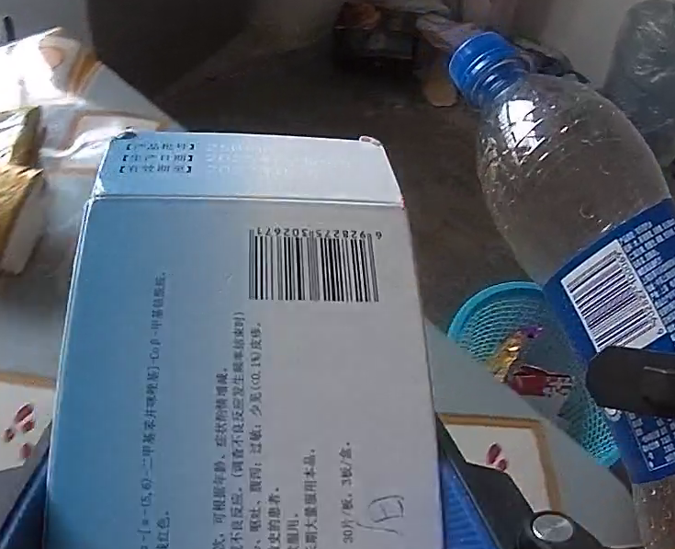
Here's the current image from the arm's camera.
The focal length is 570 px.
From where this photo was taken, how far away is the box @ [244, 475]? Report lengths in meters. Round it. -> 0.09
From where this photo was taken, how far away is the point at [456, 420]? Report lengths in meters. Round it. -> 0.27
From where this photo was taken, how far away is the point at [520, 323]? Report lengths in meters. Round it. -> 0.69
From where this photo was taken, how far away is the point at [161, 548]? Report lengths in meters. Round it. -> 0.08
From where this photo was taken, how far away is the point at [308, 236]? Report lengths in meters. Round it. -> 0.12
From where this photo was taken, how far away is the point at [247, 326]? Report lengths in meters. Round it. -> 0.10
